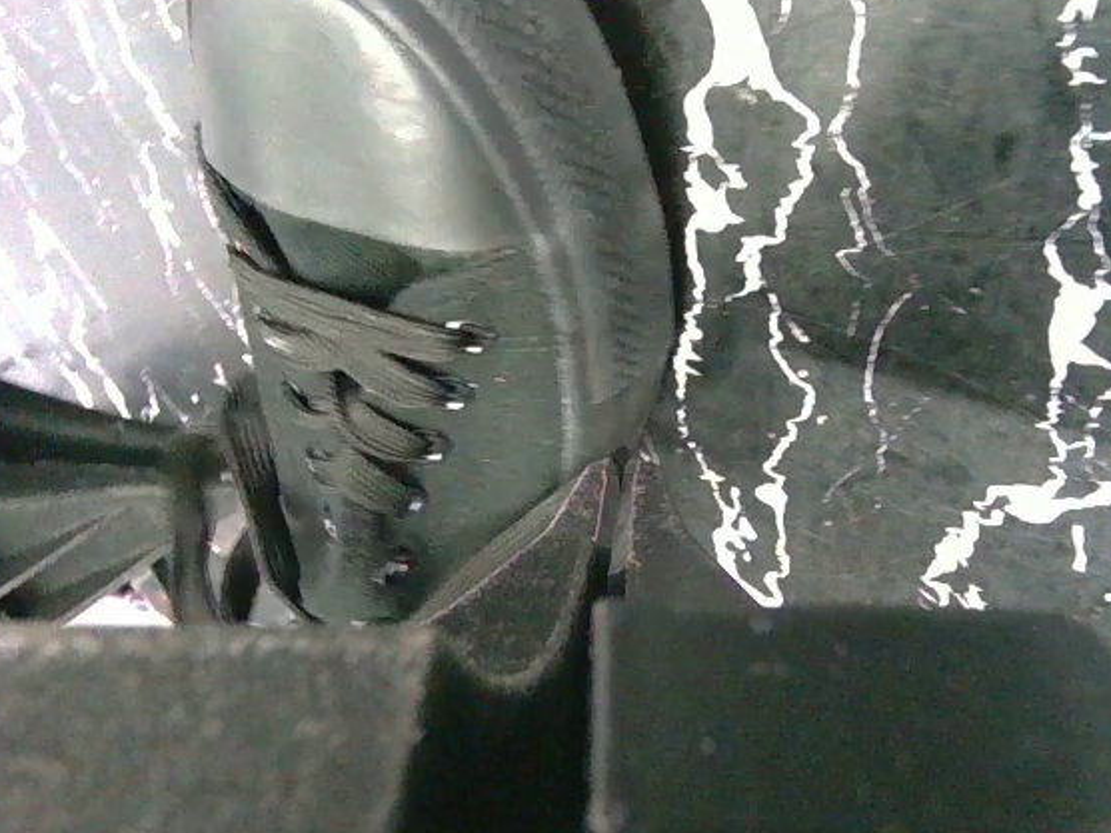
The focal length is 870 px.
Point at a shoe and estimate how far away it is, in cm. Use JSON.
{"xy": [426, 160], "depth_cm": 12.9}
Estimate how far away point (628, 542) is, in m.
0.103
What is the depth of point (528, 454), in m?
0.170
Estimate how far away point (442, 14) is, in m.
0.118
